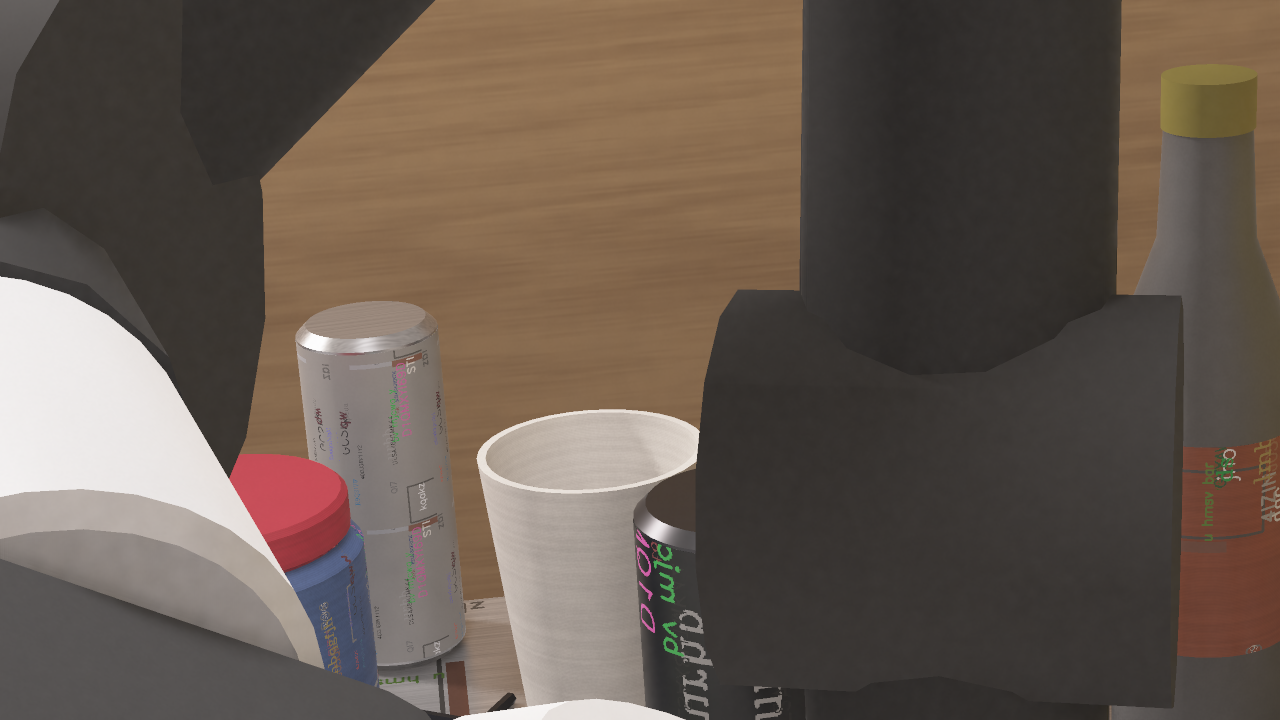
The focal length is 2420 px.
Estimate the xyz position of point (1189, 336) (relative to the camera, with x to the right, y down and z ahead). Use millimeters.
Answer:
(176, -8, 776)

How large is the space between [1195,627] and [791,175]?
509 mm

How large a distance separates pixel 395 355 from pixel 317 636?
138mm

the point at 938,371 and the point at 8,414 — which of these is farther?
the point at 938,371

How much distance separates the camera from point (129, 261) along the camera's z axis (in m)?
0.343

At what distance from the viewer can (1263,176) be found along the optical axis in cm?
129.6

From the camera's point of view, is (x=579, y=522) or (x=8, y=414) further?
(x=579, y=522)

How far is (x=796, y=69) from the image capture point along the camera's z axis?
49.12 inches

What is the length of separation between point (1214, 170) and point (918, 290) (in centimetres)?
29.4

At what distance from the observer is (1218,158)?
76.6 cm

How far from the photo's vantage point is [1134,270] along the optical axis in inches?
51.35

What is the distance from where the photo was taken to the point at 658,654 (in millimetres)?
745

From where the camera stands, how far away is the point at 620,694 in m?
0.822

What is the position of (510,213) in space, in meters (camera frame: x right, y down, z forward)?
(-0.067, -0.076, 1.255)

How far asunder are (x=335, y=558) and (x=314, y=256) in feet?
1.585

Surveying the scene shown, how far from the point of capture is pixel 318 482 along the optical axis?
80.5 cm

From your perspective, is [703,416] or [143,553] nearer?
[143,553]
